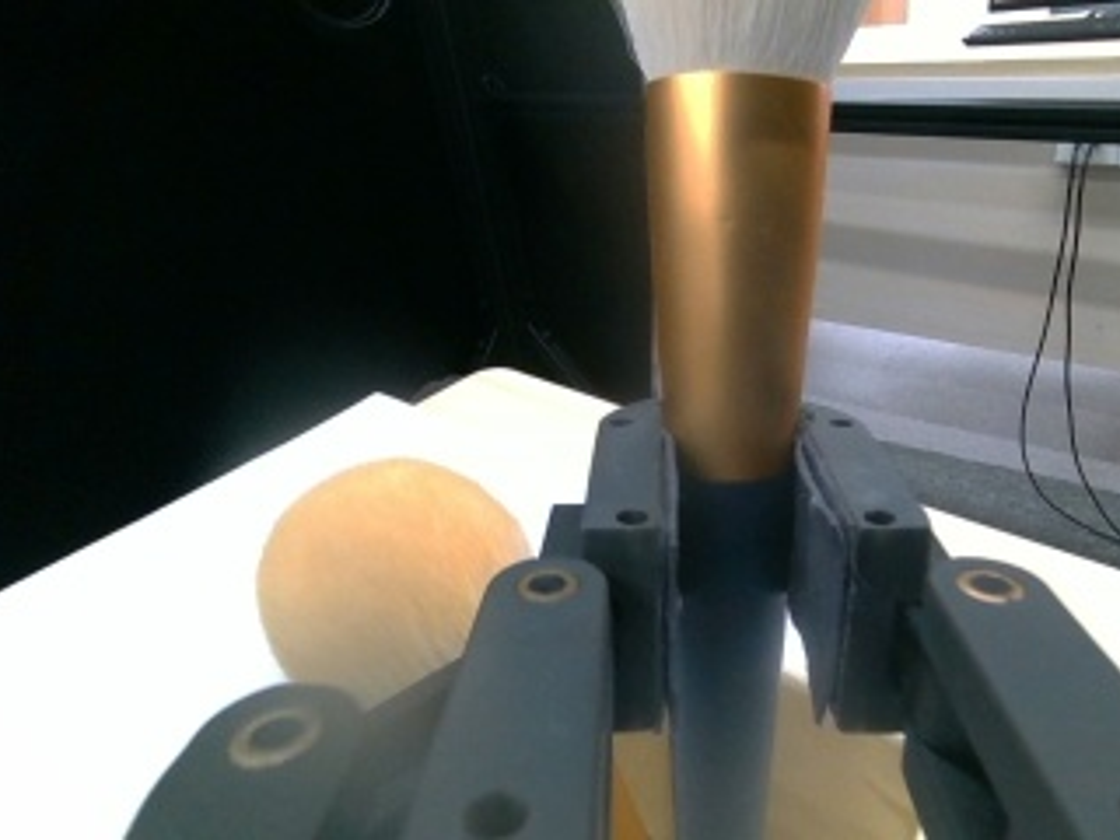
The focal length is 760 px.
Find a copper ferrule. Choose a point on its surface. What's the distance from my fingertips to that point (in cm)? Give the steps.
Where the fingertips would meet: pixel (720, 463), depth ≈ 11.2 cm
Copper ferrule: pixel (736, 124), depth ≈ 7.9 cm
Forward = object depth − fingertip depth = 7.9 − 11.2 = -3.3 cm
Right of the fingertips ≈ -0.1 cm
Down from the fingertips ≈ -3.7 cm
Distance = √(forward² + right² + down²) = √((-3.3)² + (-0.1)² + (-3.7)²) = 5.0 cm
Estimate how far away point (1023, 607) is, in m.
0.068
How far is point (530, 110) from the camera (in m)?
1.229
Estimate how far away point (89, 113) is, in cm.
87.6
